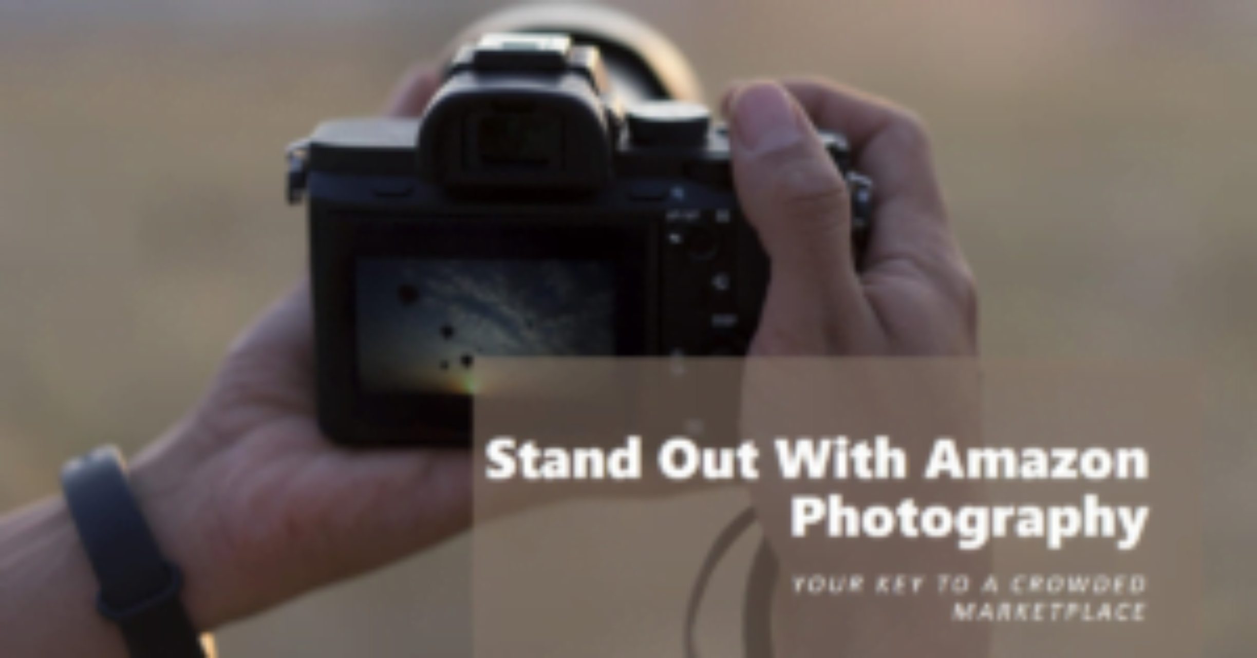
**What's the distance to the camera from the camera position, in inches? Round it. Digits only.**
21

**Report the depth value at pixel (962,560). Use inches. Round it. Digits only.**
20

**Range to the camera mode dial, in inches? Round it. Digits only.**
21

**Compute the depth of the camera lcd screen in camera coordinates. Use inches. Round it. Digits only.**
21

